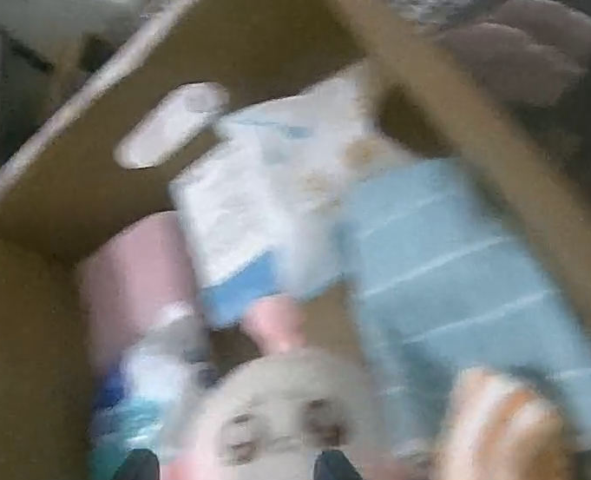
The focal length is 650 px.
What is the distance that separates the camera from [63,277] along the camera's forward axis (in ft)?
1.37

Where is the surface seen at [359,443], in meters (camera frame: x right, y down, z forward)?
(0.024, 0.074, 0.229)

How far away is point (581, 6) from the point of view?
1.301 ft

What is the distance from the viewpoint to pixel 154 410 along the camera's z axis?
0.32m

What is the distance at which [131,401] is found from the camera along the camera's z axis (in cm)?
33.9

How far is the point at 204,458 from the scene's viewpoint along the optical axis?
24.8cm

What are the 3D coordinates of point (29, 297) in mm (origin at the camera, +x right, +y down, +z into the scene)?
(-165, 33, 377)

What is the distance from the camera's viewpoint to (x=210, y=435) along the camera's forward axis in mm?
251

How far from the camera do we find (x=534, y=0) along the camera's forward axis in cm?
42.4

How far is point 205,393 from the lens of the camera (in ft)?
1.04

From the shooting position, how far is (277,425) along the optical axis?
9.44 inches

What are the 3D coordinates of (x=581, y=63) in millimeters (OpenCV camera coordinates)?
(182, -117, 375)
